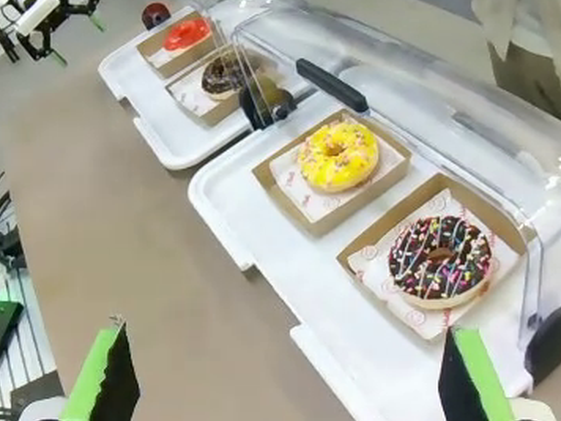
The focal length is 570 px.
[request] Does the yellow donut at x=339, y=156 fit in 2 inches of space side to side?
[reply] no
